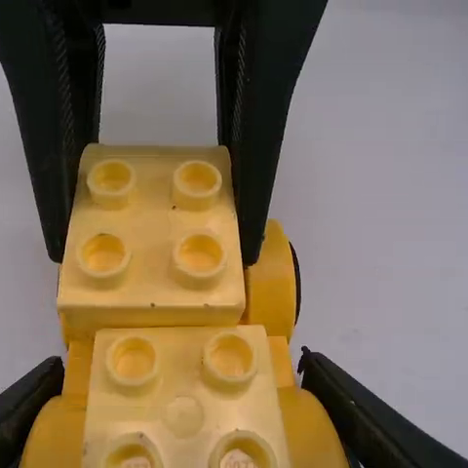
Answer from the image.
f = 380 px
What's the distance between the gripper's fingertips and the yellow blocks near (184,414)? Use inches. Just the number. Answer: 1.4
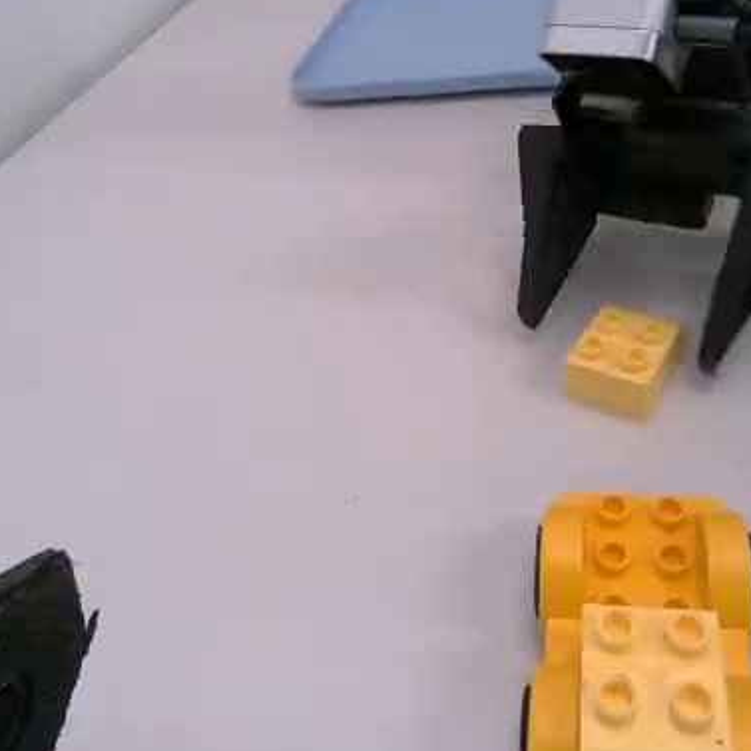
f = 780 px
What's the distance between the gripper's fingertips and the paler yellow block near (656,702)? Use inches. Just the number. Answer: 3.9
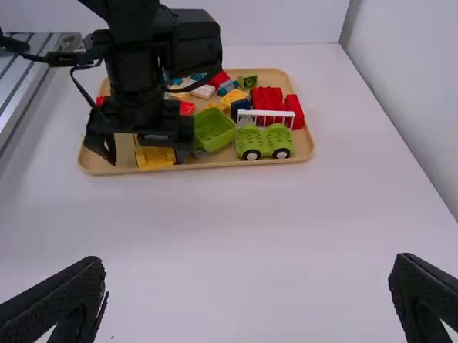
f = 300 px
What's the distance between the gripper's fingertips and the white rail near (266,113)? Use inches. Just the number. Answer: 17.0
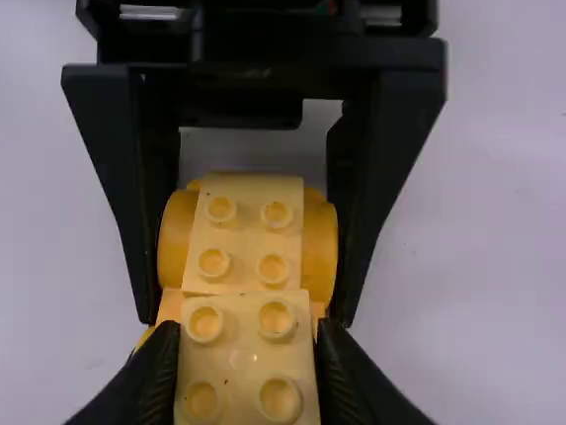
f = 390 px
What's the distance between the gripper's fingertips and the yellow block near (243,360)? Use inches. Just the number. Answer: 0.3
